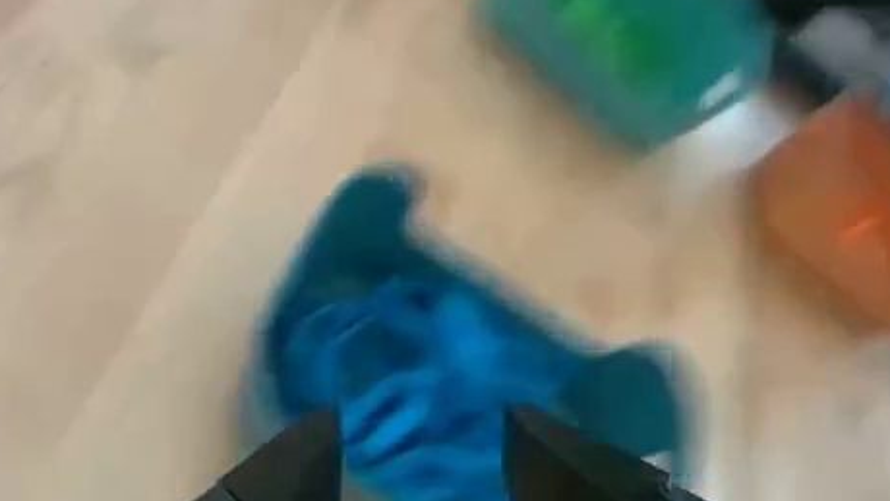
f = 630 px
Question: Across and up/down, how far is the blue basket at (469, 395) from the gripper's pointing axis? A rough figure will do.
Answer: Right by 25 mm and down by 39 mm.

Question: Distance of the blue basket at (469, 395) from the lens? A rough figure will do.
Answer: Approximately 218 mm.

